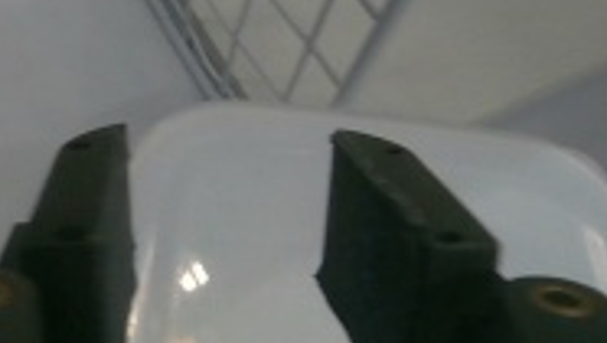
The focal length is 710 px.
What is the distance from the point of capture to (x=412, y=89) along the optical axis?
0.245 m

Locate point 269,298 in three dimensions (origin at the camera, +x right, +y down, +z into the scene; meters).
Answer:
(-0.011, 0.038, 0.211)

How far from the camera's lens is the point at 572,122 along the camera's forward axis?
0.905 ft

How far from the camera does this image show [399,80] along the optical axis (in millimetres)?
245

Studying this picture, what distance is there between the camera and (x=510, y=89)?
256 mm

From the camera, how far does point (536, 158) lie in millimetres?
179

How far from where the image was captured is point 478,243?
82 millimetres

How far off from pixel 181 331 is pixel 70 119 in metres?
0.079

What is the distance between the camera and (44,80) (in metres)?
0.226

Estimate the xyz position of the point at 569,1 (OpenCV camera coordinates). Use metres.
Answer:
(0.095, -0.062, 0.282)

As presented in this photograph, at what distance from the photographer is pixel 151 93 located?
9.25 inches

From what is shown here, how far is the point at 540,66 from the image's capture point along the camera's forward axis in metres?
0.264

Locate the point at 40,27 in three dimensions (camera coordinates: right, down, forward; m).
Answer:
(-0.090, -0.049, 0.234)
